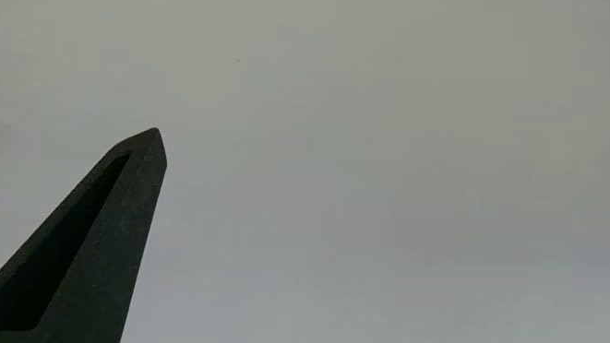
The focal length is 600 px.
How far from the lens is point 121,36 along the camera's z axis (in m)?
0.503

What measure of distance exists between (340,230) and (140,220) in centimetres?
25.6

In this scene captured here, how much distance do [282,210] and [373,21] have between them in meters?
0.235

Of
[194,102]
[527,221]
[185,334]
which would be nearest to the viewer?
[185,334]

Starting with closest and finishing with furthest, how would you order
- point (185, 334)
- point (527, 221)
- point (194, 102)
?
point (185, 334) → point (527, 221) → point (194, 102)

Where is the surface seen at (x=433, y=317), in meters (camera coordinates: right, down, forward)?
(0.070, 0.080, 0.321)

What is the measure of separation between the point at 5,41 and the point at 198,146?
0.209m

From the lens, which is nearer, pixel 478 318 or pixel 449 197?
pixel 478 318

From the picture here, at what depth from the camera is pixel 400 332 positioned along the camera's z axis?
1.032 feet

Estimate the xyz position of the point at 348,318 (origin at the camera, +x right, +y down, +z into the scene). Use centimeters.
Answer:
(2.4, 7.9, 32.0)

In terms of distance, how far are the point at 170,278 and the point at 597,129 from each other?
1.063 feet

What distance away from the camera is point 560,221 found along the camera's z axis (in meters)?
0.372

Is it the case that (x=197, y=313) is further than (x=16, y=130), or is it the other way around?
(x=16, y=130)

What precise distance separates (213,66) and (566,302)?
308 millimetres

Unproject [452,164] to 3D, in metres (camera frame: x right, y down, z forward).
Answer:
(0.102, -0.005, 0.405)

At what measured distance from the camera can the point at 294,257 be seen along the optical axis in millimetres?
348

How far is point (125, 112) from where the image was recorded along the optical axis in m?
0.435

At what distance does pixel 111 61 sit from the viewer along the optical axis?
1.574ft

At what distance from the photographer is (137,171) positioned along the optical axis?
11.0 cm

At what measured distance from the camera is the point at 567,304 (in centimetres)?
32.8

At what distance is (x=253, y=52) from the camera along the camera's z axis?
1.617ft

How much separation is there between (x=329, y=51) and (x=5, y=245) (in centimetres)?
28.0
